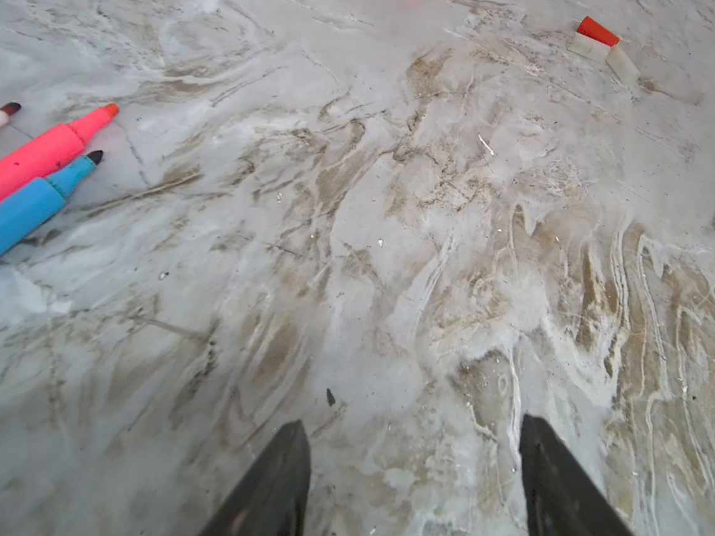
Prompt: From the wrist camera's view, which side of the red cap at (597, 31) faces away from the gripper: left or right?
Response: right

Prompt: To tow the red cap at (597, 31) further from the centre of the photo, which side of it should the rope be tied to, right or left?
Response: right

